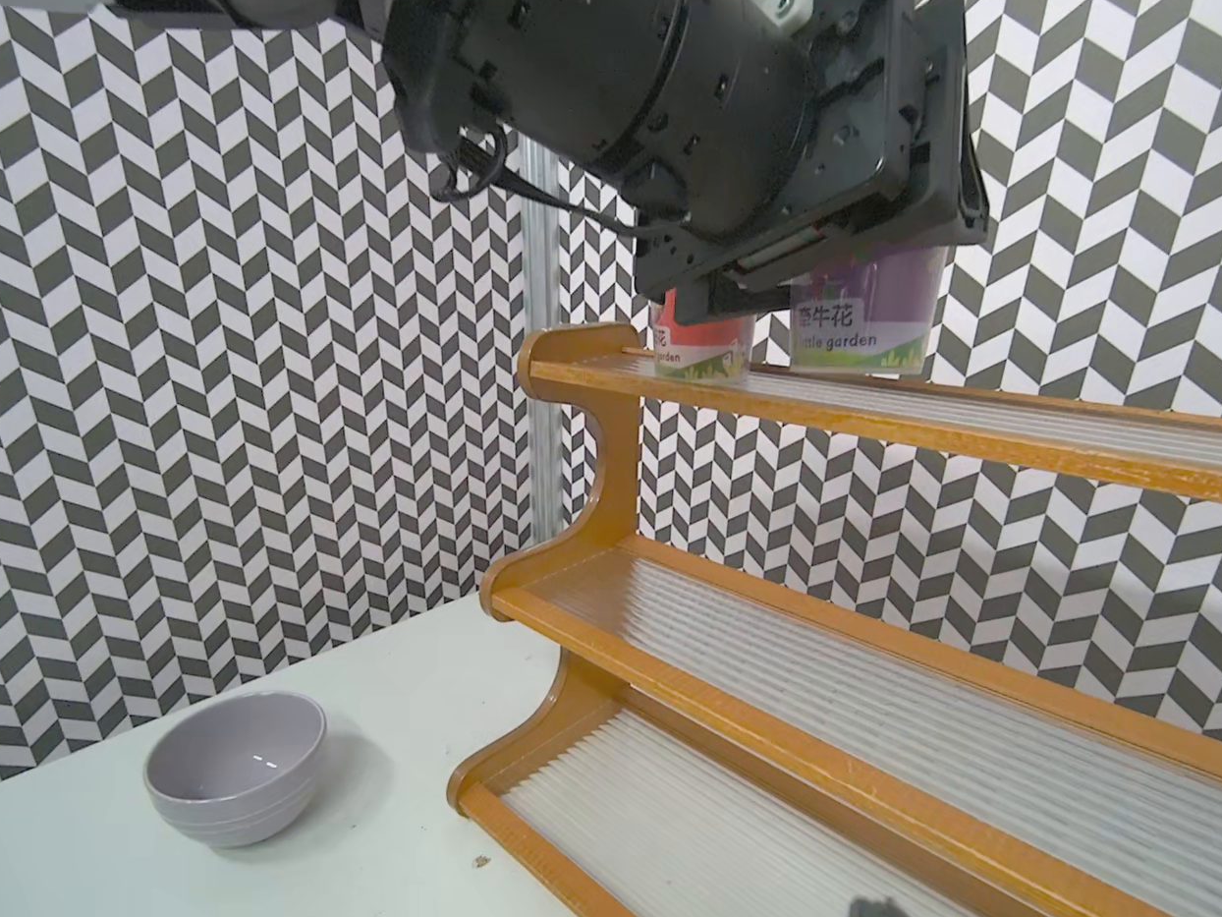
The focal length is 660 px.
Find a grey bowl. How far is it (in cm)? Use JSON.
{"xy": [234, 764], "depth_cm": 50.7}
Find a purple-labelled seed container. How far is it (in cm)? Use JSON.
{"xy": [863, 317], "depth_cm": 24.4}
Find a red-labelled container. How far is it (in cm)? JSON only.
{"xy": [700, 348], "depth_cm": 32.2}
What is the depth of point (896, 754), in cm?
30.2
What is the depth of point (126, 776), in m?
0.515
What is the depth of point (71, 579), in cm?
58.0
